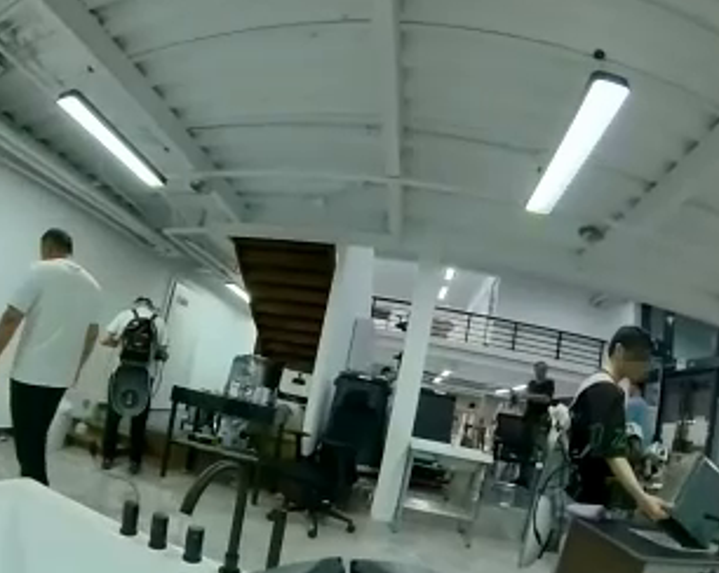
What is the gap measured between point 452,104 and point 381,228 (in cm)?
169.9

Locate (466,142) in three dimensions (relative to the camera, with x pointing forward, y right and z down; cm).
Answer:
(258.4, 76.2, -106.5)

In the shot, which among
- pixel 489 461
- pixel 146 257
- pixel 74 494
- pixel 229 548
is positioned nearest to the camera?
pixel 229 548

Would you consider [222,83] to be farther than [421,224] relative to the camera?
No

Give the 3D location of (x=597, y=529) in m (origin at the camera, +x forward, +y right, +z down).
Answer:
(0.903, 0.851, 0.777)

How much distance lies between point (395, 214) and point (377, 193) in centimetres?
29.4

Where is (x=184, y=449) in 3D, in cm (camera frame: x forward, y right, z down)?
(324.7, -189.5, 167.1)

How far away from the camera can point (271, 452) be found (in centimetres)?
316.1

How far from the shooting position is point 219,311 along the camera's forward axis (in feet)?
18.947

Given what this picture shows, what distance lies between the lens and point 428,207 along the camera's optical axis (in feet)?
11.590

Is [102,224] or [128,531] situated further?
[102,224]

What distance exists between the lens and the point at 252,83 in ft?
7.767

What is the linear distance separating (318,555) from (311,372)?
8.844 feet

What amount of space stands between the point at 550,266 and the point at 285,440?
10.798ft

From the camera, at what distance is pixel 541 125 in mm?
2235

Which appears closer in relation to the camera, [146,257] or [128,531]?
[128,531]

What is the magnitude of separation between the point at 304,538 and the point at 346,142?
3035 millimetres

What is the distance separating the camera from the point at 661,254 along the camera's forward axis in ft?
10.050

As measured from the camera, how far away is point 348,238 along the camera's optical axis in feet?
12.672

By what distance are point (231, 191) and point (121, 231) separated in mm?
1708

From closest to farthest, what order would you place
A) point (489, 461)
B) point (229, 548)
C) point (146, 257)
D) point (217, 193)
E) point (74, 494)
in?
point (229, 548) < point (74, 494) < point (489, 461) < point (217, 193) < point (146, 257)

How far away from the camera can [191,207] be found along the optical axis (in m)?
4.163

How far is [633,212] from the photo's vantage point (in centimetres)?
260.1
